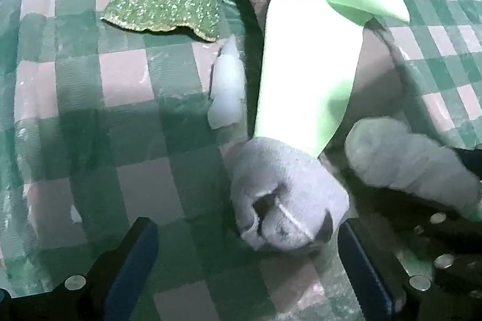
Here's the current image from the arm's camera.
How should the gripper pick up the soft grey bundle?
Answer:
Squeeze it gently from both sides.
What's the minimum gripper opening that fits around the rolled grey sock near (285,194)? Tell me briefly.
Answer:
Around 0.054 m, I'd say.
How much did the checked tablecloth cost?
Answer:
Can't tell from the photo.
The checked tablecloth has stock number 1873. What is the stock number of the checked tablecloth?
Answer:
1873
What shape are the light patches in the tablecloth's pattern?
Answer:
Roughly square.
